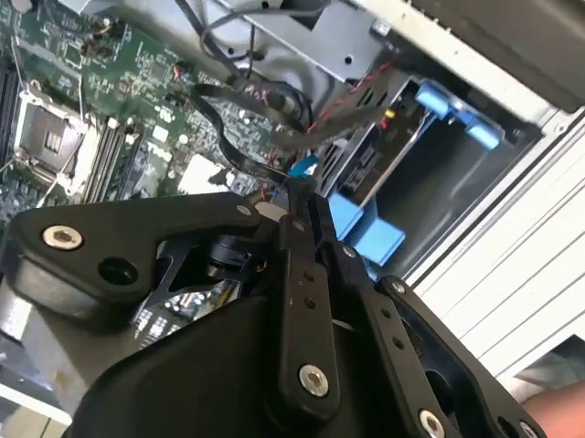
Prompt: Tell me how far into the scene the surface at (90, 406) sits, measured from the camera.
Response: Roughly 5.3 centimeters.

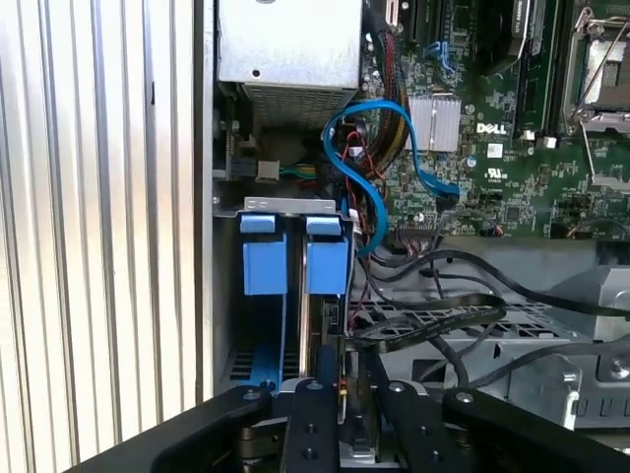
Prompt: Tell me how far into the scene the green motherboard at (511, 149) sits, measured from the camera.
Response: Roughly 33.4 centimeters.

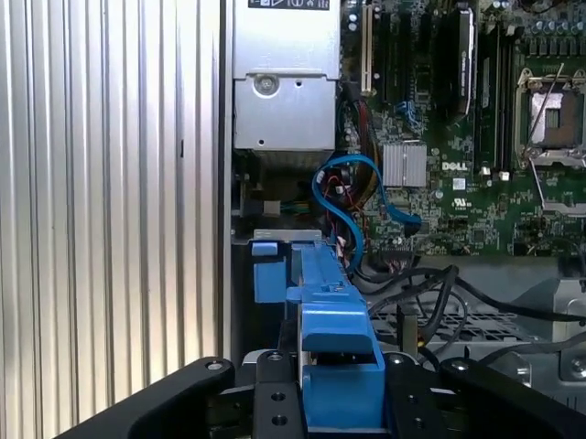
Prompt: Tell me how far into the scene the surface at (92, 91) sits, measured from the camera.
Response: Roughly 38.3 centimeters.

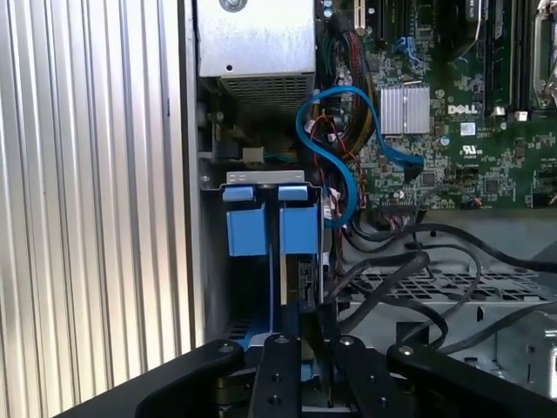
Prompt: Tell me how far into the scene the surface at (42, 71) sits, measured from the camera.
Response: Roughly 35.6 centimeters.

